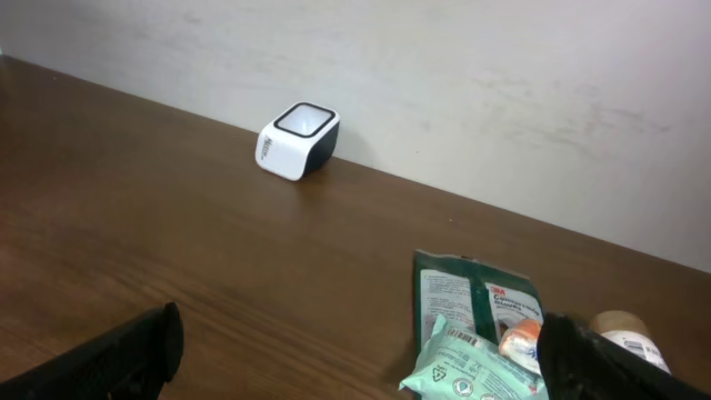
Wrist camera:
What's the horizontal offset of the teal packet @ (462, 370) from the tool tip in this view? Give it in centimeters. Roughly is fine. 8 centimeters right
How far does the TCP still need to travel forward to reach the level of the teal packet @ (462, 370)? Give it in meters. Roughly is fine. around 0.11 meters
